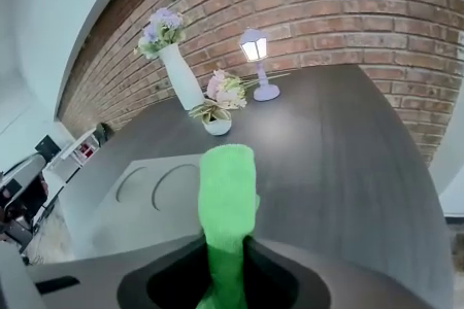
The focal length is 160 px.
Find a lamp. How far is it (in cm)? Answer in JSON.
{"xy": [254, 39], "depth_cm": 30.7}
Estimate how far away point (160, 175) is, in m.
0.236
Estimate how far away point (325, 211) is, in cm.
15.6
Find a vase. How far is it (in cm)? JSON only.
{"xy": [187, 89], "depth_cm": 51.9}
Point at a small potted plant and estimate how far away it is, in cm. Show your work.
Location: (217, 119)
Edges: (200, 104), (227, 130)
Apparent span = √((227 - 200)² + (130 - 104)²) = 37 px
Physical span ≈ 7.8 cm
Depth = focal length × physical span / apparent span = 160 × 7.8 / 37 = 33.7 cm
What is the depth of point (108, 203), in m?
0.235
